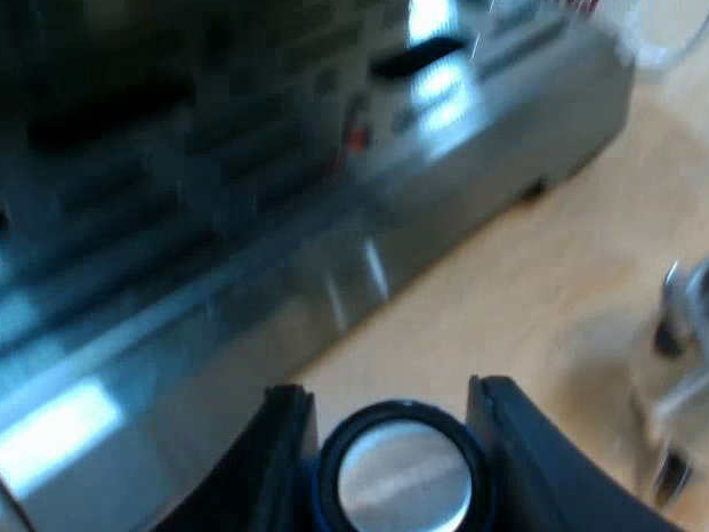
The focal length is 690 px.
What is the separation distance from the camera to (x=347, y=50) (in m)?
0.27

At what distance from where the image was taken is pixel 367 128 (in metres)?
0.24

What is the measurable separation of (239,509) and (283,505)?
13 millimetres

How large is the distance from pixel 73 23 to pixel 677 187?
10.90 inches

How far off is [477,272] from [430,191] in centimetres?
6.3

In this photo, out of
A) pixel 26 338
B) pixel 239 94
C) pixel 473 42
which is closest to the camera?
pixel 26 338

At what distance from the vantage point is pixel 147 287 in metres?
0.18

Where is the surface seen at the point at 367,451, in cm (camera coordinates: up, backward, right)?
(-2.6, -9.5, 0.2)

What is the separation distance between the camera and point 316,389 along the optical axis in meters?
0.23

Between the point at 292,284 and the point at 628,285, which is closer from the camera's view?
the point at 292,284

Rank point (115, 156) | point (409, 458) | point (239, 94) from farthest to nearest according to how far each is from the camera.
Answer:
point (239, 94), point (115, 156), point (409, 458)

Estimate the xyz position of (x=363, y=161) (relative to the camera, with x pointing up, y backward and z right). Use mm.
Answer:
(34, -225, 3)

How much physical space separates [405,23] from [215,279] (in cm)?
15.9

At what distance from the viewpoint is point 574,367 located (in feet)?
0.84

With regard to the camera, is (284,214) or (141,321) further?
(284,214)

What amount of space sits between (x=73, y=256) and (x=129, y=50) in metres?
0.10

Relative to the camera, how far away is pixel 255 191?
20.8cm

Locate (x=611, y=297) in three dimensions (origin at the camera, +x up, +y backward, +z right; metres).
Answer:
(-0.013, -0.283, 0.105)

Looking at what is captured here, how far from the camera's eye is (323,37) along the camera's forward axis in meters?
0.27

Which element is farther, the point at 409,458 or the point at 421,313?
the point at 421,313

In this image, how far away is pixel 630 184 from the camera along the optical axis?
33.8 centimetres

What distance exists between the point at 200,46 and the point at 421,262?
0.367 feet

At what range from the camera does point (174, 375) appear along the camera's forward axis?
16.9cm
